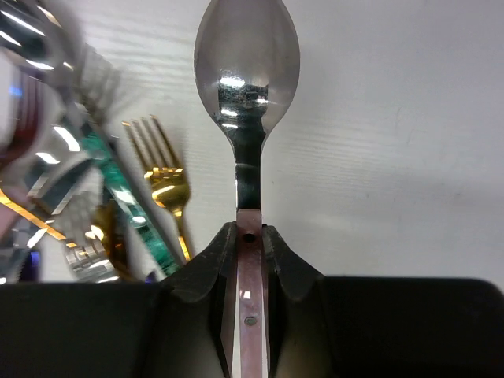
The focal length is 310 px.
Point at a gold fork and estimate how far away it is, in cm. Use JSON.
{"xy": [167, 177], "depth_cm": 19.0}
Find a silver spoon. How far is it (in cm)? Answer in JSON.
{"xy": [247, 45], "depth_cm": 12.9}
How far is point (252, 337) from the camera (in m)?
0.154
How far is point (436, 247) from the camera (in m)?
0.197
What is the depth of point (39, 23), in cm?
16.9
